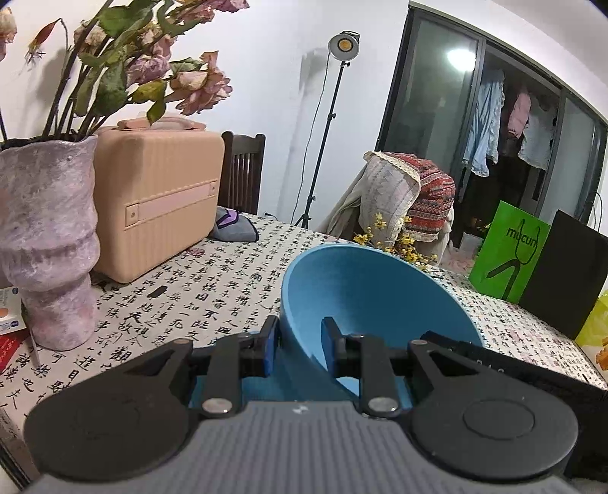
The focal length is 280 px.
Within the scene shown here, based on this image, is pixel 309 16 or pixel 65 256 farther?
pixel 309 16

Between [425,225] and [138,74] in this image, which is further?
[425,225]

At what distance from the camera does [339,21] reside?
5.223 ft

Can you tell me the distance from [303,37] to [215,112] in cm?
105.6

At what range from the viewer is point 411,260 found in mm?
664

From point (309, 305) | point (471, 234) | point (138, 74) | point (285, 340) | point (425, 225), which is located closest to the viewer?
point (285, 340)

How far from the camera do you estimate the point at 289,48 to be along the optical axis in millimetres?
1254

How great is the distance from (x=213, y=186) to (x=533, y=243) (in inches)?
34.87

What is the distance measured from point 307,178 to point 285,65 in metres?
0.838

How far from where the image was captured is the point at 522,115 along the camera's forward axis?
198.5cm

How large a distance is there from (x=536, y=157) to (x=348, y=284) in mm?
3482

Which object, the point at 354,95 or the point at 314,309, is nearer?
the point at 314,309

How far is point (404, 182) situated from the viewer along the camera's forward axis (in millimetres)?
1168

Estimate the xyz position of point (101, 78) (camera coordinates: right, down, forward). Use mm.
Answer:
(-186, -162, 176)

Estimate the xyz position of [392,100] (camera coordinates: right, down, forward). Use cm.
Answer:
(68.5, -115.3, 185.0)

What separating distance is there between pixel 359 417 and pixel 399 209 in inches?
45.89

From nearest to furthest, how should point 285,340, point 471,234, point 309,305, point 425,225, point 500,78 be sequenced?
point 285,340 < point 309,305 < point 425,225 < point 500,78 < point 471,234

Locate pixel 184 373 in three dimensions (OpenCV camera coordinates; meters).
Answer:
(-0.038, 0.039, 0.080)

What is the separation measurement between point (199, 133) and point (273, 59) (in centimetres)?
95.1

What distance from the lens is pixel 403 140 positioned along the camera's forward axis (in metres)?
2.012

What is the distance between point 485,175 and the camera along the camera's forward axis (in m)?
2.370

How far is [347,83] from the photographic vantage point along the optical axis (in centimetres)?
175.6

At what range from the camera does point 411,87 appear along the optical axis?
183.5 cm
